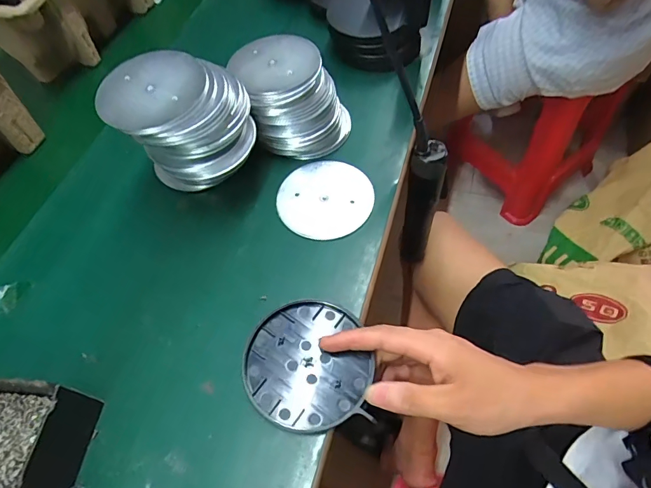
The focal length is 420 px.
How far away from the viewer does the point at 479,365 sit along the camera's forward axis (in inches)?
11.71

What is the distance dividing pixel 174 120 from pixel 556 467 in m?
0.469

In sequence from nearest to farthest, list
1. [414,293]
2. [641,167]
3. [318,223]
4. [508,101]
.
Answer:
[318,223]
[414,293]
[508,101]
[641,167]

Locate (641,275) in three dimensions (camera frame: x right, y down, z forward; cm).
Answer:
(59.0, 5.9, 78.6)

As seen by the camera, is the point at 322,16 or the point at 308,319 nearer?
the point at 308,319

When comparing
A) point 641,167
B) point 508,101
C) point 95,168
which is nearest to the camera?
point 95,168

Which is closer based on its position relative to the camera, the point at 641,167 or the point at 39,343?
the point at 39,343

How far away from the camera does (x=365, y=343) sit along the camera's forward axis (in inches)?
12.43

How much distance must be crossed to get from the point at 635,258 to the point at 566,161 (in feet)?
1.117

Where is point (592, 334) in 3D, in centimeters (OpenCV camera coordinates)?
(31.5, 10.7, 49.7)

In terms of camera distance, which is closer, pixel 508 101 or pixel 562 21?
pixel 562 21

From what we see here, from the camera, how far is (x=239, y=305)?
0.357 m

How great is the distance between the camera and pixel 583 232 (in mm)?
979

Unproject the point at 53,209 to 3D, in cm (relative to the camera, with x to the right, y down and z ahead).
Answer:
(-28.0, -3.6, 43.3)

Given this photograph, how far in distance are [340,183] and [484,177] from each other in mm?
929

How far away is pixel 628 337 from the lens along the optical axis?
0.713m

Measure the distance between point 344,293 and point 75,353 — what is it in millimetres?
228

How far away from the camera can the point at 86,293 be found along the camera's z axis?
376mm

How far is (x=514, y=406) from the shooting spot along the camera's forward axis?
0.962 feet

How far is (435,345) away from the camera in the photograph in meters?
0.306

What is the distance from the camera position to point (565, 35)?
31.03 inches

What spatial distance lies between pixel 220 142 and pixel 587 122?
106.7 cm

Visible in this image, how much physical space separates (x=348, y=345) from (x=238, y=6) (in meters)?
0.544
